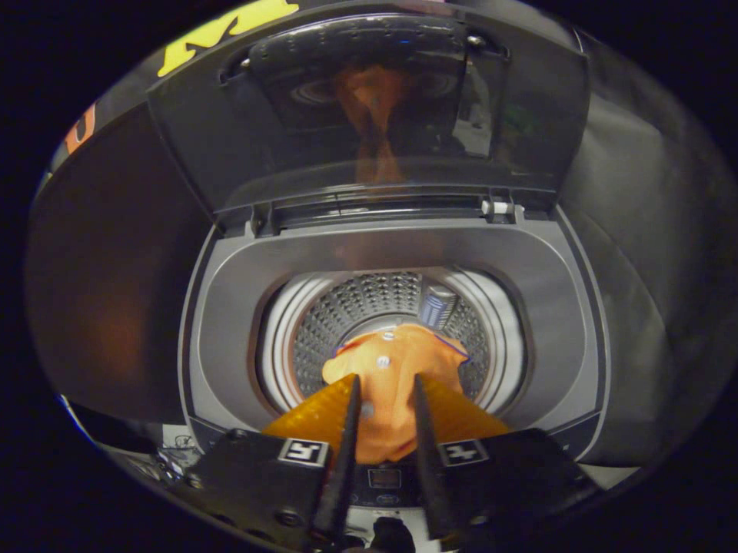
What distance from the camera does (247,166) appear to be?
0.202 meters

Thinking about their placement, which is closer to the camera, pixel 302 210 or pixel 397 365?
pixel 397 365

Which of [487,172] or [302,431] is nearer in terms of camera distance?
[302,431]

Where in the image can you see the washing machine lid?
[370,107]

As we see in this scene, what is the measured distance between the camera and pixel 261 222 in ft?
0.765

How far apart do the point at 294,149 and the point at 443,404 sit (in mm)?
246

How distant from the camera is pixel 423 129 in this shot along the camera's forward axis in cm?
16.5

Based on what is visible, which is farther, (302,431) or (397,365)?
(397,365)

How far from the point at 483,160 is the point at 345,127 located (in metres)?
0.125

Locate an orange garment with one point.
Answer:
(393,369)

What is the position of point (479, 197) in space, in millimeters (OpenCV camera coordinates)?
(101, -85, 203)

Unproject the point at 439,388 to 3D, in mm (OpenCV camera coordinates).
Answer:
(38, 73, 123)

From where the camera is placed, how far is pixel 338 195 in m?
0.218

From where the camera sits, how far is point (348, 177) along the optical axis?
211 mm

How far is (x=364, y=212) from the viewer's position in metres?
0.226

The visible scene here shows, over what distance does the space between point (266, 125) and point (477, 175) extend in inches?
7.81

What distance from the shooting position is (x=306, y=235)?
0.705ft

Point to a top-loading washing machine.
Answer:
[385, 253]

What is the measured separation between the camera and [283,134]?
17.4 cm

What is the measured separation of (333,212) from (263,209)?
2.93 inches
